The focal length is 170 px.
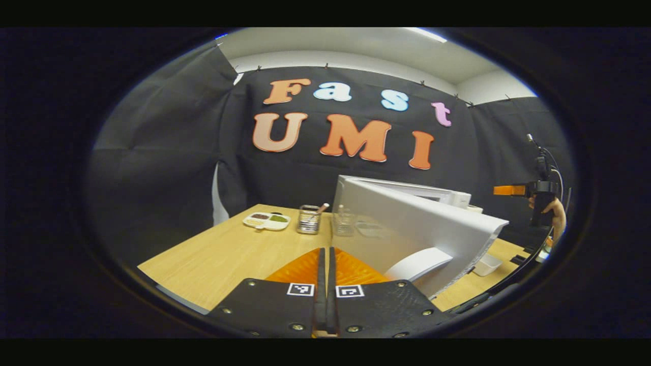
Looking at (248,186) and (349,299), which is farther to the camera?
(248,186)

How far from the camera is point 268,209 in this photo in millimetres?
818

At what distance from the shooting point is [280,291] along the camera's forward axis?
0.217ft

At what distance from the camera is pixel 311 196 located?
956 mm

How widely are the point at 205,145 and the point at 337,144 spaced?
830 mm

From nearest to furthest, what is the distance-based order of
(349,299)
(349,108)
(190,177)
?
(349,299) → (190,177) → (349,108)

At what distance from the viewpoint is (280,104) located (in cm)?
90.5

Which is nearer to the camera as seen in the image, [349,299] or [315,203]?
[349,299]

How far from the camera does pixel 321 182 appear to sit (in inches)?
36.90

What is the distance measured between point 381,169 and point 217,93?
128.7 centimetres

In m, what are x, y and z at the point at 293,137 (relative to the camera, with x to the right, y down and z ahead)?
(-0.188, -0.323, 0.903)

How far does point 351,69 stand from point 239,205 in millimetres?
1383

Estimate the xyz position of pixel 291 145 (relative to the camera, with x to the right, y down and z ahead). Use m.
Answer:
(-0.196, -0.271, 0.909)

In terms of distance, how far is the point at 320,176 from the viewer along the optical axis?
36.65 inches

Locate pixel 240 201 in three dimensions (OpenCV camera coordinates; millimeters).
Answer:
(-589, 122, 1016)

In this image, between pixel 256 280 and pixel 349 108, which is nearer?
pixel 256 280

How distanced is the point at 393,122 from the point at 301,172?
2.235ft

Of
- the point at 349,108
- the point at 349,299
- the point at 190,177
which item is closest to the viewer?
the point at 349,299

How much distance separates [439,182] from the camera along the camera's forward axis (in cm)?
91.7

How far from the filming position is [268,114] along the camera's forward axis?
2.942 feet

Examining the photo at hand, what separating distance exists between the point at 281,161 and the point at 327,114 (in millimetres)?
428

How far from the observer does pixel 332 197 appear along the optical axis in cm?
95.1

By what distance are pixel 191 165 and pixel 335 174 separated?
86.0 centimetres
